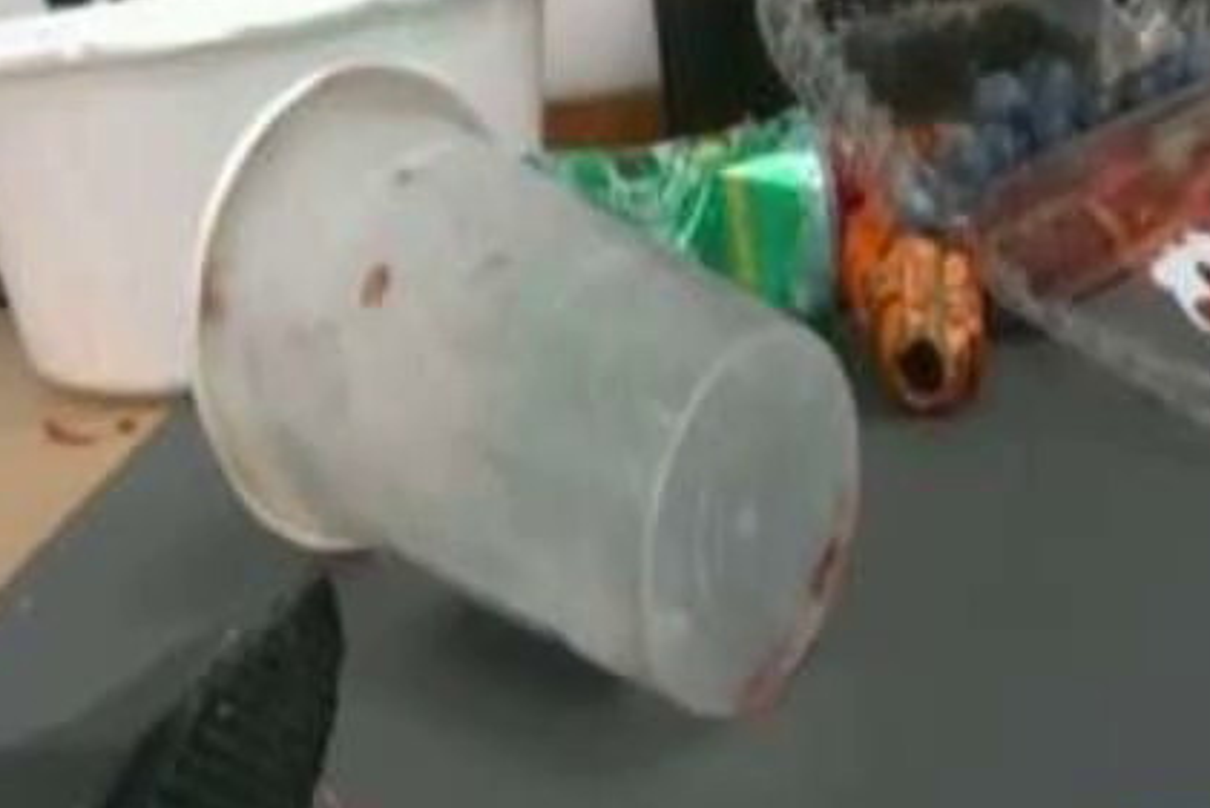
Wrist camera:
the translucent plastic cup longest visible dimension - 15.1 cm
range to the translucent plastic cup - 26.6 cm
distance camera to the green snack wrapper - 41.3 cm
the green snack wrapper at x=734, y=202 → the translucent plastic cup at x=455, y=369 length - 16.0 cm
